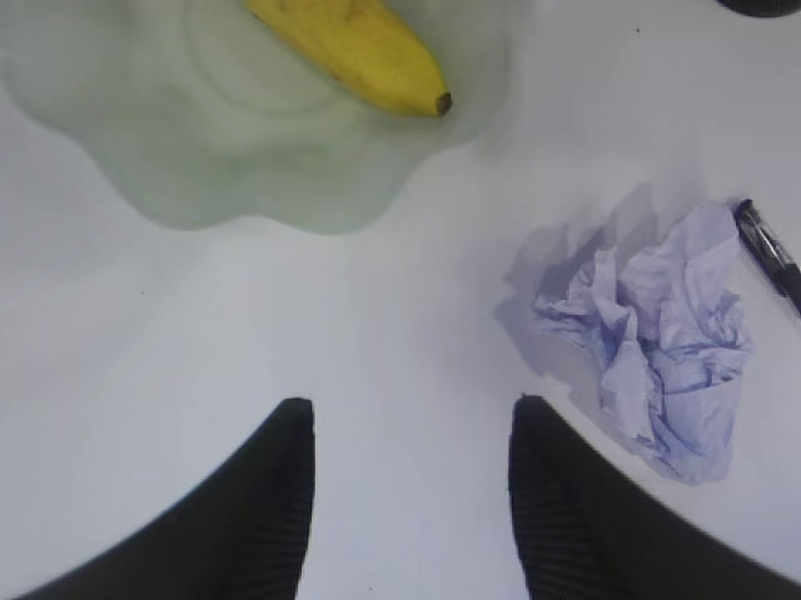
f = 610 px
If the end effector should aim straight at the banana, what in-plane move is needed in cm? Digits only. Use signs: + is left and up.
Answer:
2.3, 7.5
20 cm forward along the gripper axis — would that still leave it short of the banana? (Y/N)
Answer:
N
